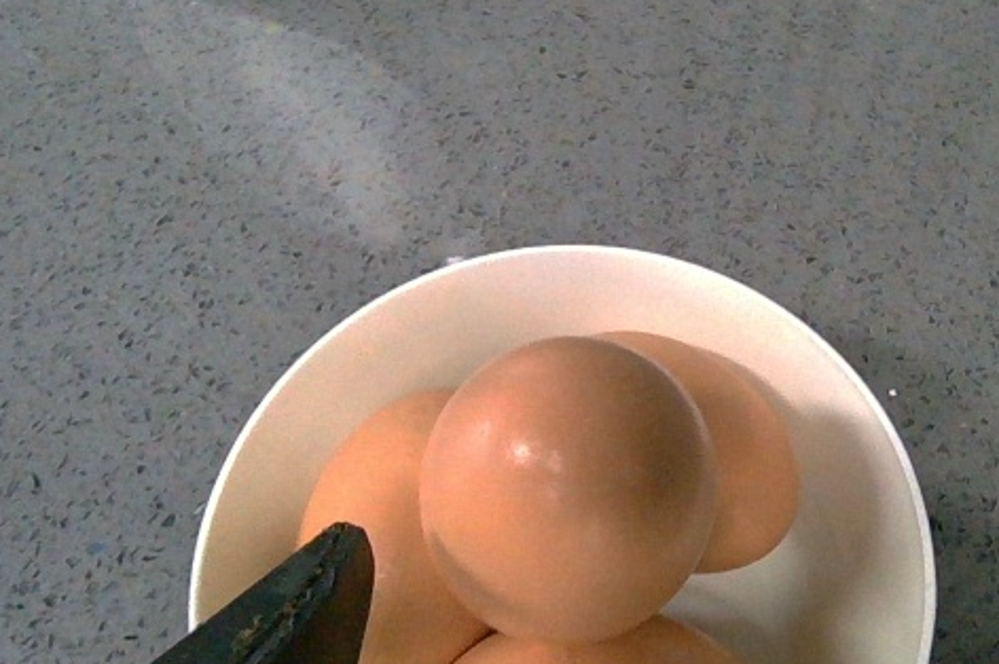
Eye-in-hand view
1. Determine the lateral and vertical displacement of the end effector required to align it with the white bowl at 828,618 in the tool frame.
Right 1.1 inches and down 1.8 inches
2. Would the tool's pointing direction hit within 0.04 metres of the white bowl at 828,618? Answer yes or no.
No
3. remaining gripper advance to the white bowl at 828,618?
Approximately 1.2 inches
